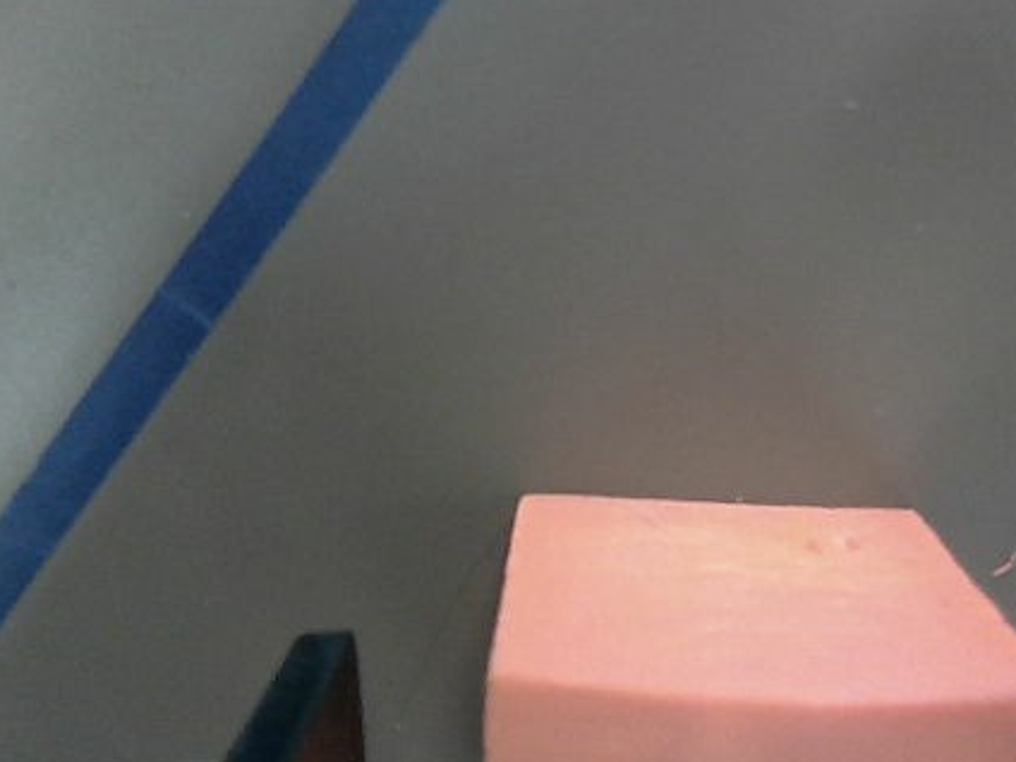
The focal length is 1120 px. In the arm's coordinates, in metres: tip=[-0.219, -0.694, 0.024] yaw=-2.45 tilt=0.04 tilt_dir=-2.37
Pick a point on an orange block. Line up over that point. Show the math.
Orange block: at (775, 741)
Spot straight below the gripper: (692, 662)
Offset right in the image ~ 0.006 m
Offset up in the image ~ 0.008 m (measured parallel to the ground, though from here the point appears below the landing spot)
Image right, in the arm's axes = (cos(yaw), sin(yaw)) = (cos(-2.45), sin(-2.45)) = (-0.770, -0.638)
Image up, in the arm's axes = (-sin(yaw), cos(yaw)) = (0.638, -0.770)
Move = offset right * image right + offset up * image up = 0.006 * (-0.770, -0.638) + 0.008 * (0.638, -0.770) = (0.000, -0.010) m
New position = tip + move = (-0.219, -0.694) + (0.000, -0.010) = (-0.219, -0.704) m
Length of the move = sqrt(0.000**2 + (-0.010)**2) = 0.010 m
Lined up before moving (within 0.02 m)? 0.010 < 0.02, so yes
